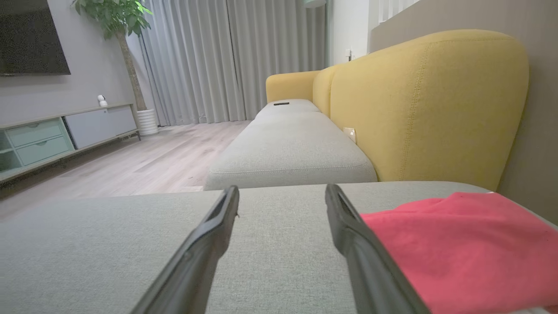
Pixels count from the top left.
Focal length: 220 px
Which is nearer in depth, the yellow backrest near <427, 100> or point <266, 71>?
yellow backrest near <427, 100>

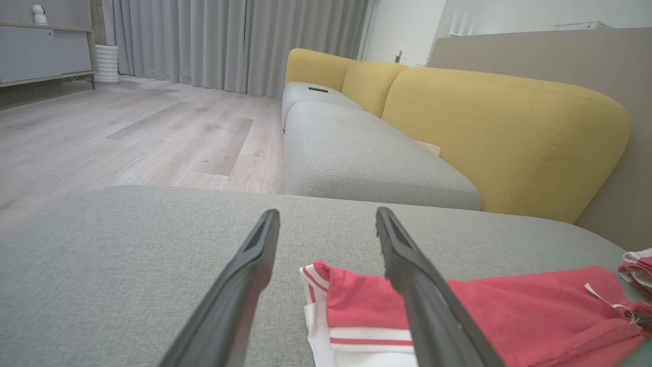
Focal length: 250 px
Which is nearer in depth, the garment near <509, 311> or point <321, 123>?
garment near <509, 311>

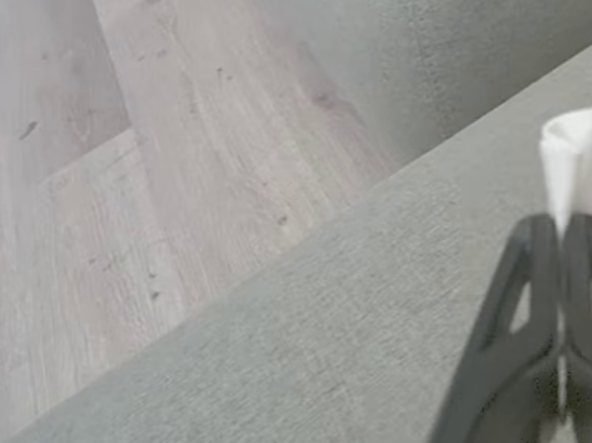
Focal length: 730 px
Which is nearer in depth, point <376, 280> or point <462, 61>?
point <376, 280>

